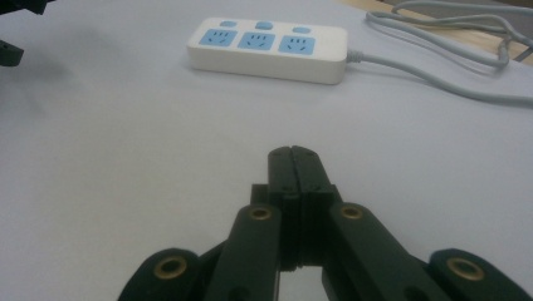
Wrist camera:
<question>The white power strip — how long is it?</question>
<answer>I'd put the white power strip at 161 mm.</answer>
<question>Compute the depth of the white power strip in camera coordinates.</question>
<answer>About 277 mm from the camera.</answer>
